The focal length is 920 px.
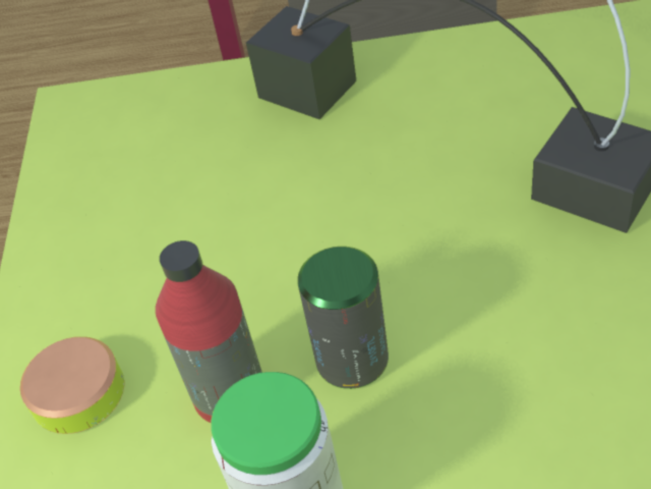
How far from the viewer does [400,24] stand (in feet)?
7.826

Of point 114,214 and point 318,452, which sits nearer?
point 318,452

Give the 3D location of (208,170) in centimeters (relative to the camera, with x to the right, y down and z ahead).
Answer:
(-13.0, -8.2, 102.2)

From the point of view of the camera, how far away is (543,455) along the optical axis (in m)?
0.741

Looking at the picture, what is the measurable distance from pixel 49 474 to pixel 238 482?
0.236m

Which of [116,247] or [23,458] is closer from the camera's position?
[23,458]

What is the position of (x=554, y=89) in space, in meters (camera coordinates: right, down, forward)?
(0.263, -0.178, 1.044)

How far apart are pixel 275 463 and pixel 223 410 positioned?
2.28 inches

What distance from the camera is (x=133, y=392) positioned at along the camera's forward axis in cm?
83.4

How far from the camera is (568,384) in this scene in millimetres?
782

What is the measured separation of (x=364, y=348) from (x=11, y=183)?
72.64 inches

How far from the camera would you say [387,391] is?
0.801m

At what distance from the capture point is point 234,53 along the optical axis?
2.528 meters

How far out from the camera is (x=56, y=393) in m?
0.801

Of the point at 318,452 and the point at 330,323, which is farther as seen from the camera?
the point at 330,323

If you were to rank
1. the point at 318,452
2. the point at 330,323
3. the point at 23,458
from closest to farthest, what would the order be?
the point at 318,452 → the point at 330,323 → the point at 23,458

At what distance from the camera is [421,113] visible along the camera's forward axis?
104.3 cm

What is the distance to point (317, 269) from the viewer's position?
2.438 feet

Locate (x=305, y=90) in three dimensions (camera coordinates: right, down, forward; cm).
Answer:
(-2.2, -17.3, 103.2)

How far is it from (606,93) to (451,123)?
18.1cm

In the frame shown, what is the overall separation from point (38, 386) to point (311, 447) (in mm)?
301

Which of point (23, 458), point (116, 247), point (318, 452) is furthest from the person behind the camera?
point (116, 247)

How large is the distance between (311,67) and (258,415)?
47.8 cm
